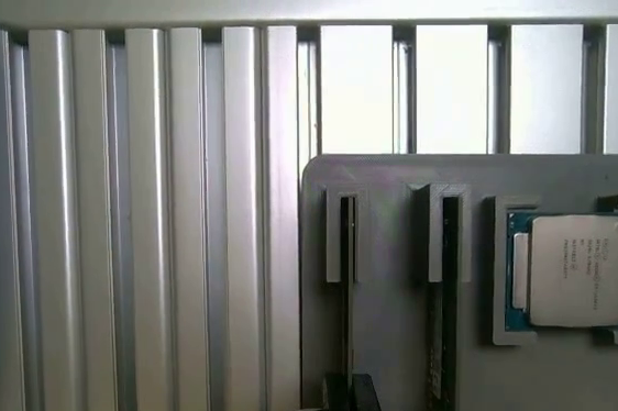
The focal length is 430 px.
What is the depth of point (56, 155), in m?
0.18
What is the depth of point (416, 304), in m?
0.17
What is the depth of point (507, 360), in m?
0.17
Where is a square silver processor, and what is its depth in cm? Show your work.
Location: (578, 282)
Edge pixels: (579, 215), (579, 326)
Span in the image = 326 - 215 = 111 px
Actual span ≈ 4.2 cm
Depth = focal length × actual span / span in the image = 430 × 4.2 / 111 = 16.3 cm
